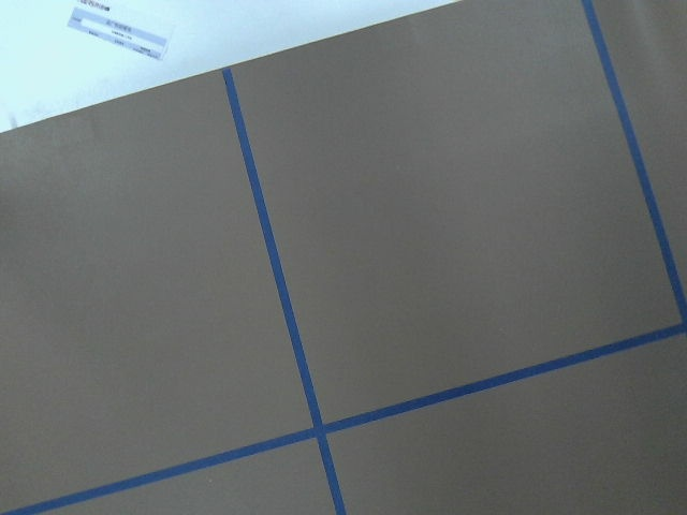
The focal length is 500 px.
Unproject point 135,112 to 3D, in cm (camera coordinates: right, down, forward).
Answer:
(-22.9, -16.3, 54.9)

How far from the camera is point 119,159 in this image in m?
0.546

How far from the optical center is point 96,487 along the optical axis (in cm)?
52.3

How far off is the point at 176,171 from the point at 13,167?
0.182 metres

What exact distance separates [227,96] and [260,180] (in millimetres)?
102

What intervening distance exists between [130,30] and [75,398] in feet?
1.551

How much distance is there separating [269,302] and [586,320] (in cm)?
33.5

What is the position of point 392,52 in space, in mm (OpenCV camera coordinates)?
(54, -228, 547)

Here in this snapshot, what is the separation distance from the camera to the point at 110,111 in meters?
0.549

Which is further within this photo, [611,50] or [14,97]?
[14,97]

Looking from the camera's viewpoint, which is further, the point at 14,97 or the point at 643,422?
the point at 14,97

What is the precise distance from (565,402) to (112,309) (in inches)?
19.26

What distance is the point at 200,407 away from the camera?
20.71 inches

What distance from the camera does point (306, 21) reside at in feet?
2.164

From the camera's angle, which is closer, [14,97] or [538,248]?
[538,248]

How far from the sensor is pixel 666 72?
1.770 feet

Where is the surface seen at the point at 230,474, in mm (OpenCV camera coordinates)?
(-119, 225, 521)

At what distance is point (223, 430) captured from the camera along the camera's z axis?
524mm

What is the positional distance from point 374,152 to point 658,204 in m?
0.309

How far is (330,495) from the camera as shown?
518 millimetres

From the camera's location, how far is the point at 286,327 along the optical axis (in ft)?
1.738
